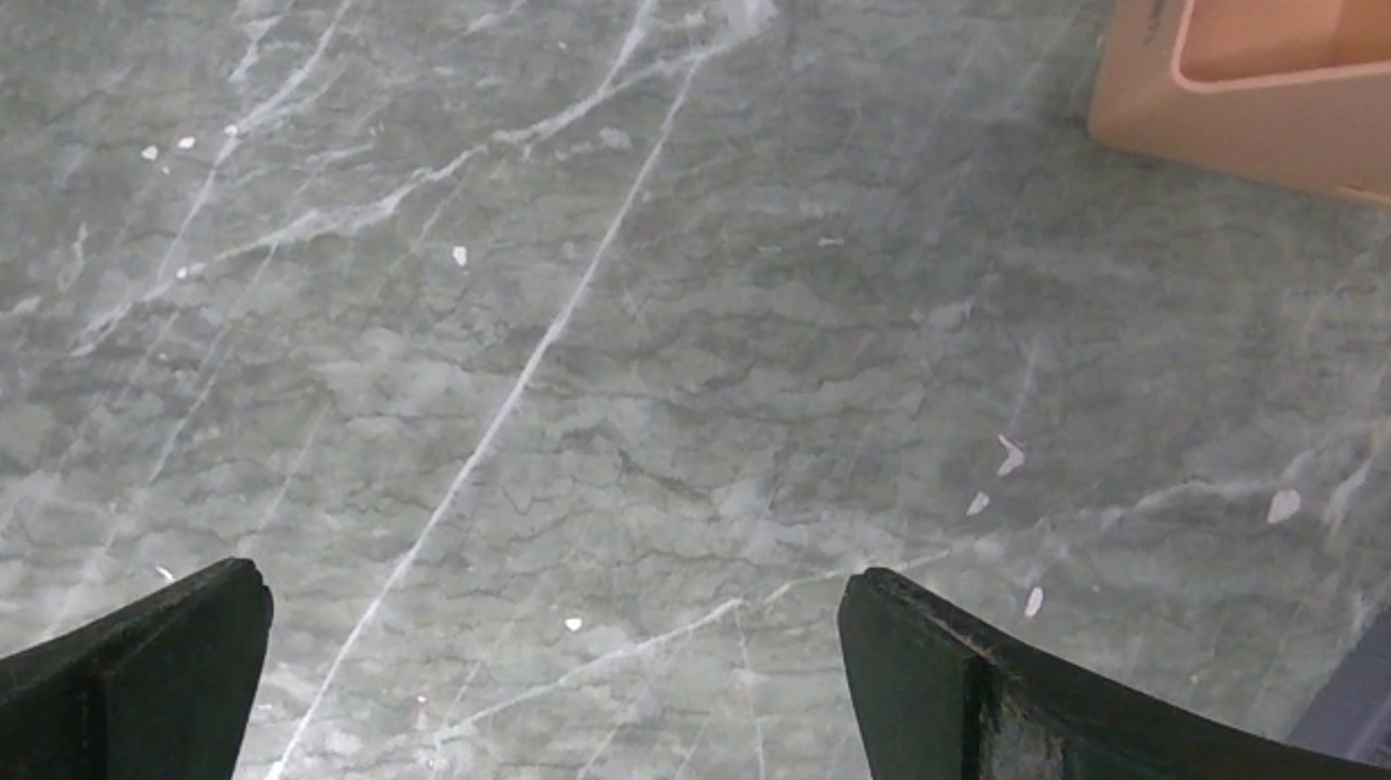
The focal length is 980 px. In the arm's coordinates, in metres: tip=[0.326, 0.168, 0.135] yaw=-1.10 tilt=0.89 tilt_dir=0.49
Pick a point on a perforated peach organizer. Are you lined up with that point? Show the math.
Perforated peach organizer: at (1294, 35)
Spot straight below the gripper: (582, 542)
Error right in the image ≈ 0.198 m
Error up in the image ≈ 0.140 m
Image right, in the arm's axes = (cos(yaw), sin(yaw)) = (cos(-1.10), sin(-1.10)) = (0.454, -0.891)
Image up, in the arm's axes = (-sin(yaw), cos(yaw)) = (0.891, 0.454)
Move = error right × image right + error up × image up = 0.198 × (0.454, -0.891) + 0.140 × (0.891, 0.454) = (0.215, -0.113) m
Target = tip + move = (0.326, 0.168) + (0.215, -0.113) = (0.541, 0.055) m
Length of the move = √(0.215² + (-0.113)²) = 0.243 m
Lined up (within 0.02 m)? 0.243 ≥ 0.02, so no
